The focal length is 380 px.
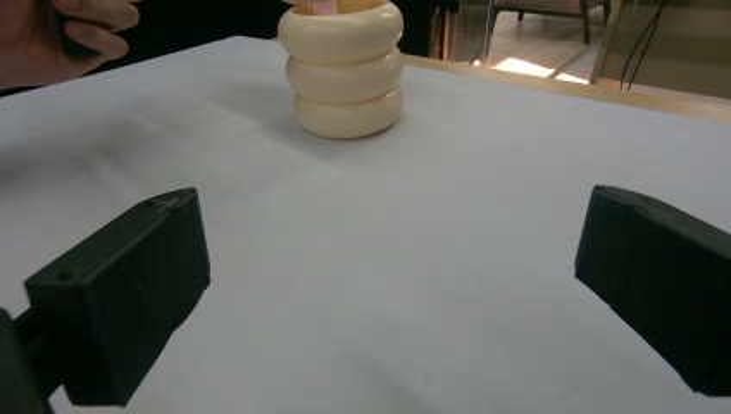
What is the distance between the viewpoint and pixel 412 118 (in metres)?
0.36

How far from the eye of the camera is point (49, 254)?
0.23 meters

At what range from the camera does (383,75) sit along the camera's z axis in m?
0.30

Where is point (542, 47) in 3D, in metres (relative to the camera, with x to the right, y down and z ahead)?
(1.380, -1.240, 2.900)

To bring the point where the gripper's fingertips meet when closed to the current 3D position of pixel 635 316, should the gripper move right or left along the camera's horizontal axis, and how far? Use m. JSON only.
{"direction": "right", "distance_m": 0.046}

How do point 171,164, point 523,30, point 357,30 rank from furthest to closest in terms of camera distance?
point 523,30 → point 171,164 → point 357,30

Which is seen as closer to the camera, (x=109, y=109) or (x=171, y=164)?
(x=171, y=164)

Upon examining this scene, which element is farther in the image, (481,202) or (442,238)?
(481,202)

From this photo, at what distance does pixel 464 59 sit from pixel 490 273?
6.176ft

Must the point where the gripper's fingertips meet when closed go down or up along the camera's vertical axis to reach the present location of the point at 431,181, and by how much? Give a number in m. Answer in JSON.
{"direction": "up", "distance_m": 0.024}

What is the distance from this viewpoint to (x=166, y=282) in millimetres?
71

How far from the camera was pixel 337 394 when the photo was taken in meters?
0.15

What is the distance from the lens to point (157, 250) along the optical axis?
0.227ft

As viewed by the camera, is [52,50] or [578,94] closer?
[52,50]

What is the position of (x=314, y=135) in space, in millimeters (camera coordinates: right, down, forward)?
(-46, -65, 344)

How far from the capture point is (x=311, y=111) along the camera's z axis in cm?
32.1

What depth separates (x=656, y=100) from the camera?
39.9 centimetres

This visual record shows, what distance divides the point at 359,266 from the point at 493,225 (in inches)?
3.42

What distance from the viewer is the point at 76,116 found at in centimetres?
41.9

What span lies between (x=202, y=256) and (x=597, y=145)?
1.017 ft

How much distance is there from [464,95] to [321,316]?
29.8 cm

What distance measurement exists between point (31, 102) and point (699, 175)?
0.68 metres

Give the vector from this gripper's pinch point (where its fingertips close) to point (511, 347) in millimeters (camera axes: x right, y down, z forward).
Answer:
(56, 56, 52)

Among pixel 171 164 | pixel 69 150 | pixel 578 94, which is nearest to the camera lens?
pixel 171 164

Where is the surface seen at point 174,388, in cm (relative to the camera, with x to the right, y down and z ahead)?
(-8.2, 7.8, 16.0)

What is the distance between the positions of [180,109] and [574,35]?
3555 millimetres

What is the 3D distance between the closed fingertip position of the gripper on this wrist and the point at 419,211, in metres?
0.14
